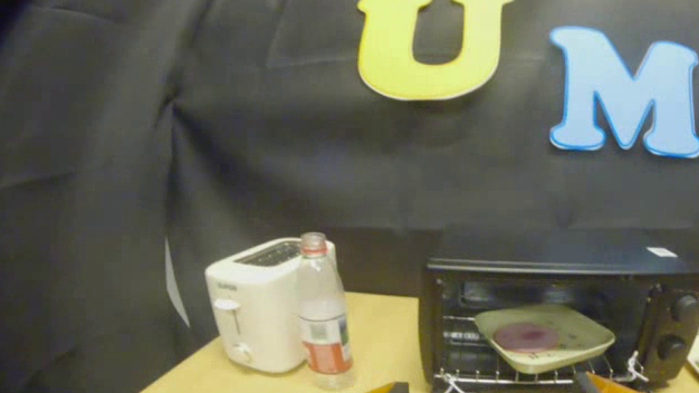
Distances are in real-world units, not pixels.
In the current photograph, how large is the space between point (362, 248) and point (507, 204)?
31.8 cm

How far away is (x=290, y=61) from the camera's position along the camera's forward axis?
31.28 inches

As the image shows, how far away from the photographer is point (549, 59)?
59.3cm

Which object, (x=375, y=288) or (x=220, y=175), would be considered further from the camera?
(x=220, y=175)

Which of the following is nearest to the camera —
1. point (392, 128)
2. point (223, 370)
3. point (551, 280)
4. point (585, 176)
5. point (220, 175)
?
point (551, 280)

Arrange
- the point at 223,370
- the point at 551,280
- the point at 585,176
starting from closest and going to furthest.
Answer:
the point at 551,280
the point at 223,370
the point at 585,176

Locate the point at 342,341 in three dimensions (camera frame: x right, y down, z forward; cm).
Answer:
(-2.1, 20.6, 42.8)

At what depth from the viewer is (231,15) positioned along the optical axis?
86.4 cm

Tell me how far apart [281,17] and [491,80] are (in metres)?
0.570

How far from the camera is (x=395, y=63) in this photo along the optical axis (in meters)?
0.706

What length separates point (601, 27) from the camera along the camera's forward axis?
1.807ft

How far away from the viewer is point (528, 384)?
33.2 centimetres

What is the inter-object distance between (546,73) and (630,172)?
28.8cm

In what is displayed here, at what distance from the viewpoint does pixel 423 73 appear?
685 millimetres

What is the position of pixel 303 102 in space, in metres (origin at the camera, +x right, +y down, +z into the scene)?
(-0.115, -0.235, 0.778)

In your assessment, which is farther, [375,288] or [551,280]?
[375,288]

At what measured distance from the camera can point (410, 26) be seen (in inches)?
27.58

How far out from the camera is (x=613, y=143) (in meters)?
0.546

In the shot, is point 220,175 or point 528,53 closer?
point 528,53

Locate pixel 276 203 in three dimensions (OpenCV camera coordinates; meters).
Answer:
(-0.171, 0.016, 0.816)

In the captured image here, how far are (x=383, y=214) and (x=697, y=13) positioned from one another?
94.4 cm

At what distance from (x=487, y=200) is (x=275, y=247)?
41.2 cm

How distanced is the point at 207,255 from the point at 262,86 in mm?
495
